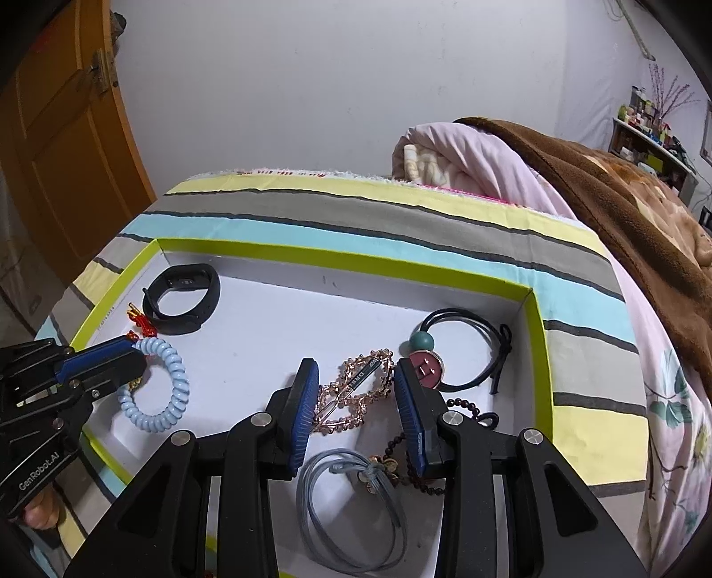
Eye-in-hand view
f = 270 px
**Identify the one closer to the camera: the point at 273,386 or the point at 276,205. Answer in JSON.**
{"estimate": "point at 273,386"}

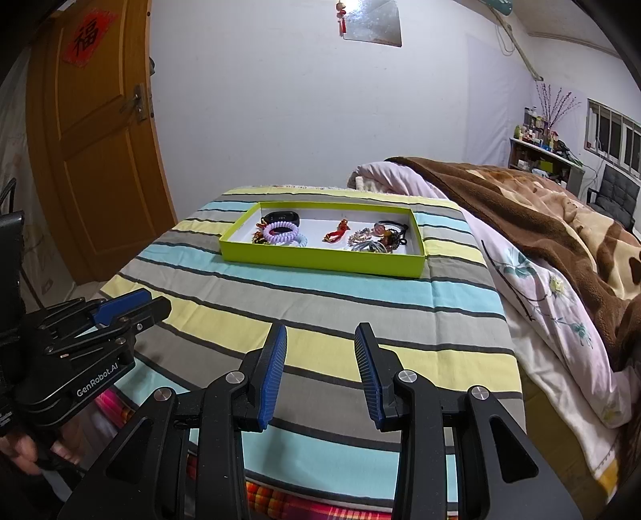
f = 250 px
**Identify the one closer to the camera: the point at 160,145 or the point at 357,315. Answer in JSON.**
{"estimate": "point at 357,315"}

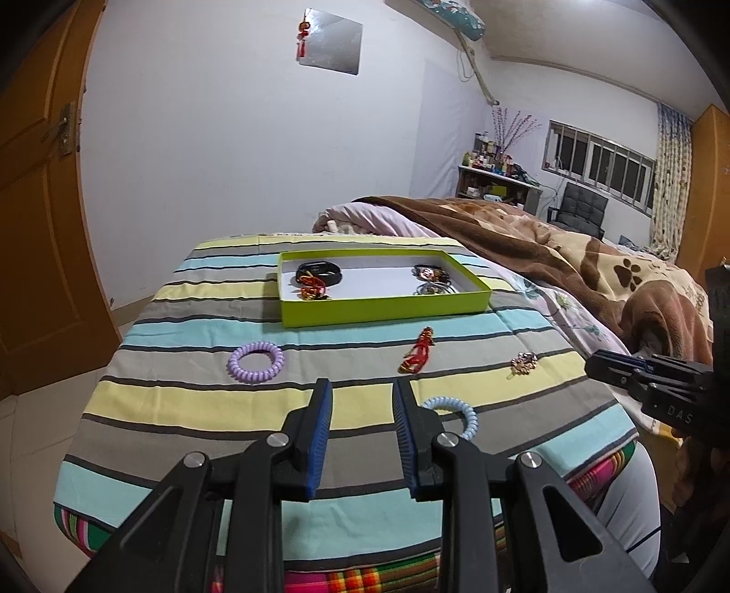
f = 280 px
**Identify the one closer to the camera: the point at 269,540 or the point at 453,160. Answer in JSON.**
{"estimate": "point at 269,540"}

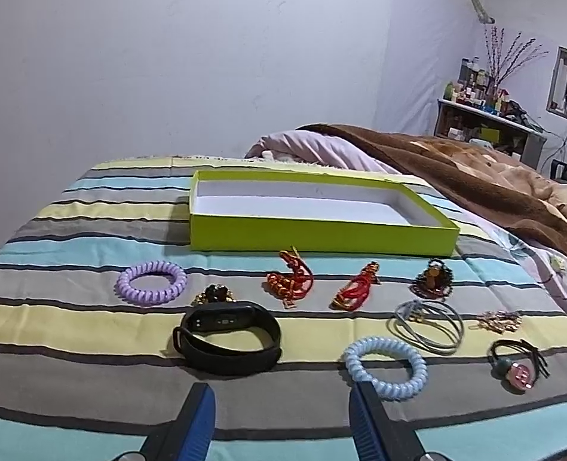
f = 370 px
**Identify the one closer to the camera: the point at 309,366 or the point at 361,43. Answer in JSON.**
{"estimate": "point at 309,366"}

